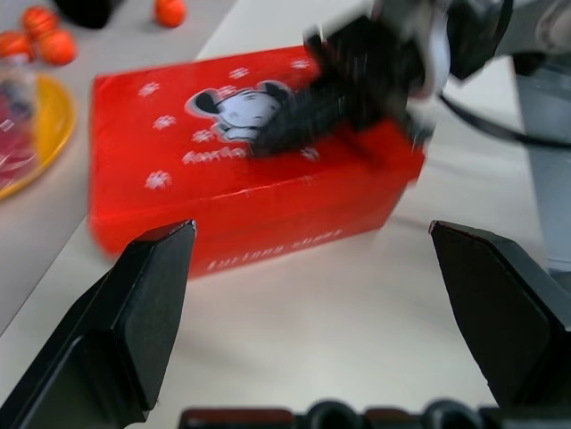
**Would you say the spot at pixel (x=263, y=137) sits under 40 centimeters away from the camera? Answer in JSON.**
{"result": true}

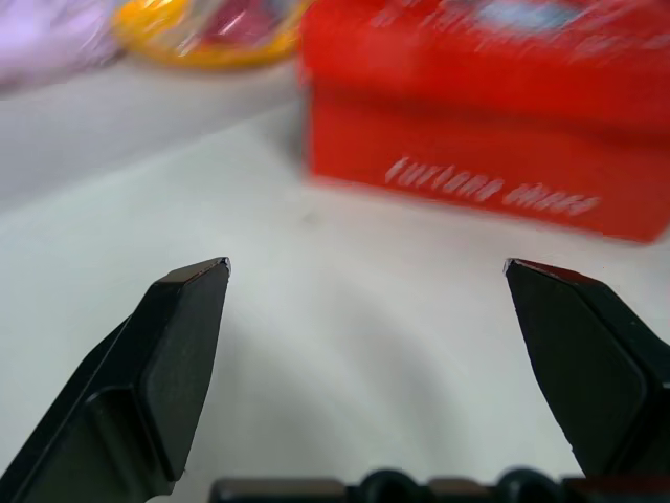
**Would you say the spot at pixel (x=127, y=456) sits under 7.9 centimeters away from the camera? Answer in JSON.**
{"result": true}

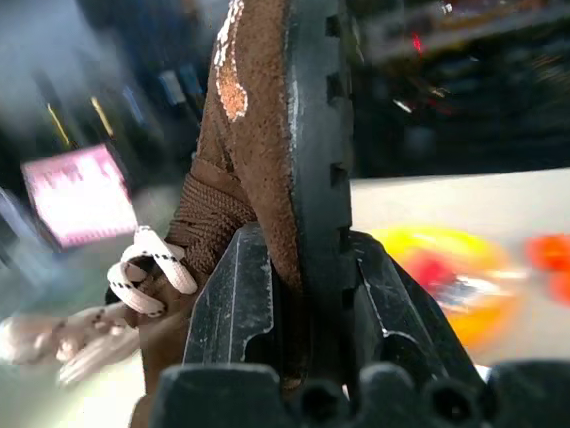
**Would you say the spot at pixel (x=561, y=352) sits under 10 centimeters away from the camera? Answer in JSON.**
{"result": false}

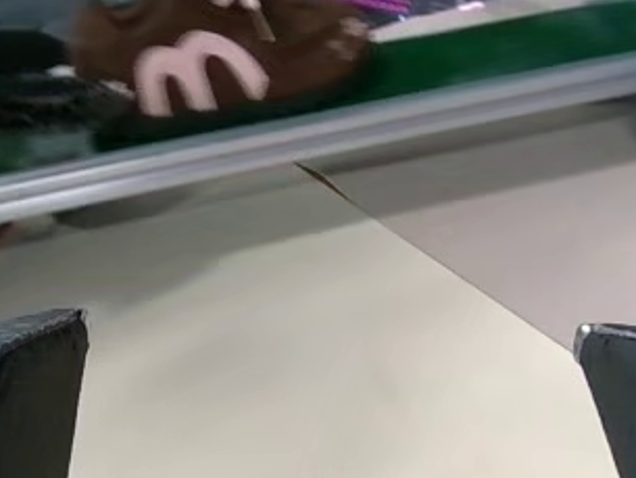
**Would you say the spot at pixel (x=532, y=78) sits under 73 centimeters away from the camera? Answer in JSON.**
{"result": true}

